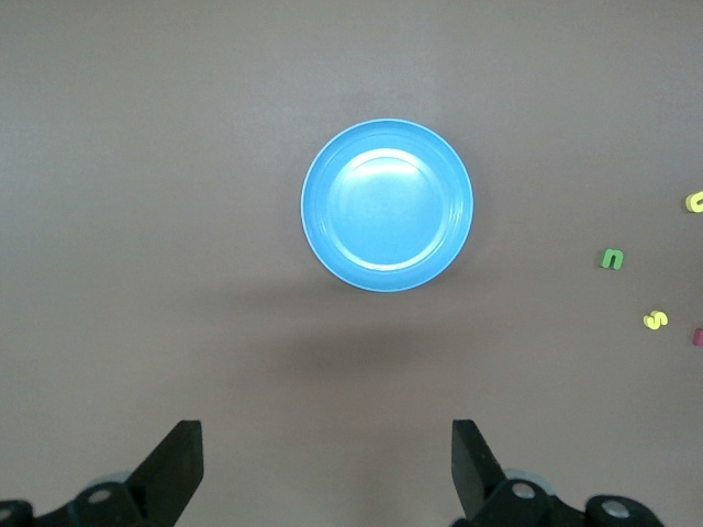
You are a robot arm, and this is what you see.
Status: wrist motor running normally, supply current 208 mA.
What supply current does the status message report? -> The reported supply current is 208 mA.
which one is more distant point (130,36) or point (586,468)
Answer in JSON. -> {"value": "point (586,468)"}
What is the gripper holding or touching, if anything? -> Nothing
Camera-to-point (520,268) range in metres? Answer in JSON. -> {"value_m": 0.527}
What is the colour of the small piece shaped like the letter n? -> Green
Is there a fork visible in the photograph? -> No, there is no fork visible.
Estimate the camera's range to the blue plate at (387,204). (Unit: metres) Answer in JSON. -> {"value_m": 0.507}
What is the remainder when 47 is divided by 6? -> Five
